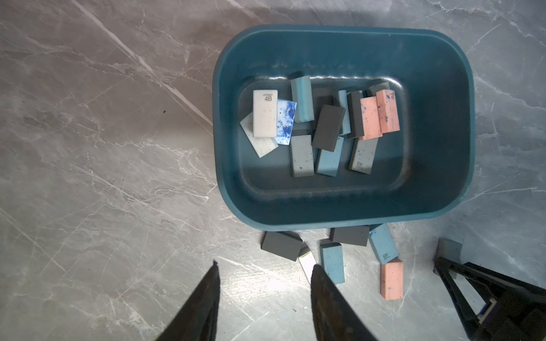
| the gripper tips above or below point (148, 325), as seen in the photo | Above |
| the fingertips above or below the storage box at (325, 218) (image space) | Below |
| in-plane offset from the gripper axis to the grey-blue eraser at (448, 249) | Right: 24.4 centimeters, down: 12.0 centimeters |
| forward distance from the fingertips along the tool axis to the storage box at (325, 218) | 7.5 centimeters |
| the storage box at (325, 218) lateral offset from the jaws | Right: 5.4 centimeters |
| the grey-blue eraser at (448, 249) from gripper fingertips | 29.7 centimeters |
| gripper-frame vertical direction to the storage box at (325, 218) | Down |
